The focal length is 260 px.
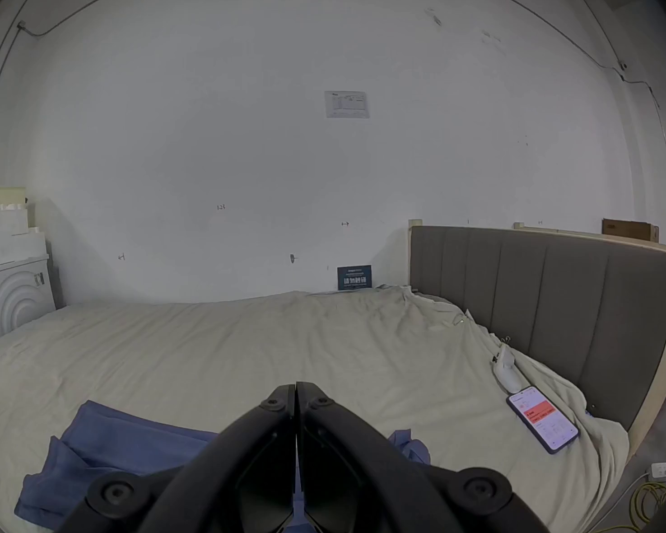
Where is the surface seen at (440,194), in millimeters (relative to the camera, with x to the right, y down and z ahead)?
(591, -393, 1305)

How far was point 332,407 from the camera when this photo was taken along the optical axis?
0.264ft

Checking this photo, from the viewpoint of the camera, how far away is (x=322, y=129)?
3.830ft

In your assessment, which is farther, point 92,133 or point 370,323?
point 92,133

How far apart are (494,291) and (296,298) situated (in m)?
0.802

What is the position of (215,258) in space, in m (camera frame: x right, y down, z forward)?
(-0.581, -0.045, 1.185)

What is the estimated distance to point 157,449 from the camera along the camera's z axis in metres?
0.277

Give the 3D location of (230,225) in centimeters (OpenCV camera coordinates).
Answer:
(-49.4, -20.3, 117.4)

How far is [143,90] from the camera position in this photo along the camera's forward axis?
953 millimetres

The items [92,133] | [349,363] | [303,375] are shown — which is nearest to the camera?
[303,375]

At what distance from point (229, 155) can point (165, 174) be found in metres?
0.357

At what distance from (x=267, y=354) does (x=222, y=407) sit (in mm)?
221

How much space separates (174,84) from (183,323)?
1.273 meters

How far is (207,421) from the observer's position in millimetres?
369

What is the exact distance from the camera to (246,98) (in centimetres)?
107.9

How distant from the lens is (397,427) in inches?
14.60

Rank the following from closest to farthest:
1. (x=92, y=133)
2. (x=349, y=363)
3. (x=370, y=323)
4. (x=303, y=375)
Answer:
(x=303, y=375) < (x=349, y=363) < (x=370, y=323) < (x=92, y=133)

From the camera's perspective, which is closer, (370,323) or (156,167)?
(370,323)

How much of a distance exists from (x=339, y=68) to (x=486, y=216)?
1.173 m

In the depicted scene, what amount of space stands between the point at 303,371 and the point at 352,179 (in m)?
0.967

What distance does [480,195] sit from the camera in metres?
1.343

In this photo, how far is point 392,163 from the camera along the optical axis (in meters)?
1.245

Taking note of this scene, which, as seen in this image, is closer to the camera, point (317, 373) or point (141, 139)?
point (317, 373)
